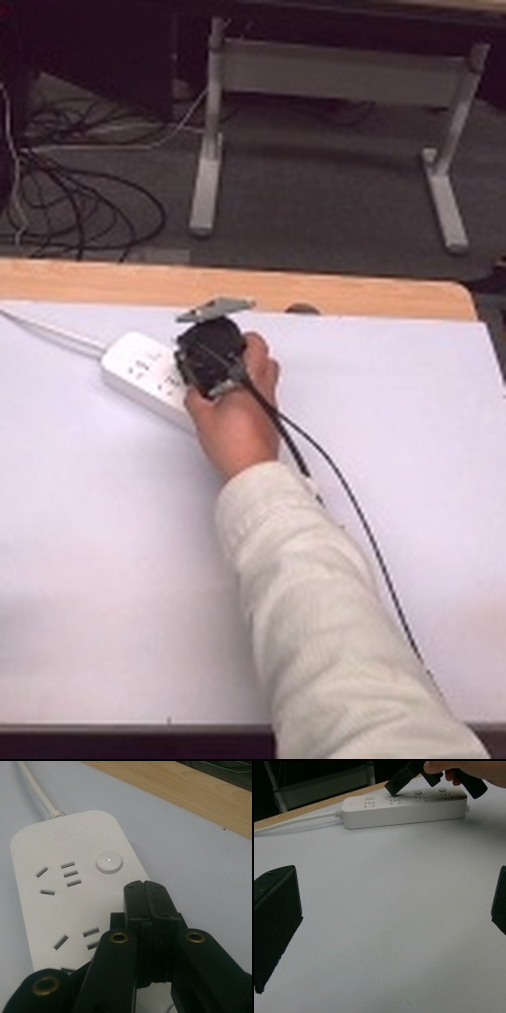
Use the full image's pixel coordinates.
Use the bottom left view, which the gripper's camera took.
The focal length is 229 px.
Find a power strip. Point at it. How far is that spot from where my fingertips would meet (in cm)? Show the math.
Where the fingertips would meet: pixel (135, 900), depth ~ 11.2 cm
Power strip: pixel (73, 891), depth ~ 11.9 cm
Forward = object depth - fingertip depth = 11.9 - 11.2 = 0.7 cm
Right of the fingertips ~ -3.1 cm
Down from the fingertips ~ -0.4 cm
Total distance = sqrt(forward**2 + right**2 + down**2) = sqrt(0.7**2 + (-3.1)**2 + (-0.4)**2) = 3.2 cm
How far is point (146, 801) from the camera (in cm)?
20.9
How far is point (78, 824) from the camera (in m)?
0.146
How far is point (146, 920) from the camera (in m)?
0.073
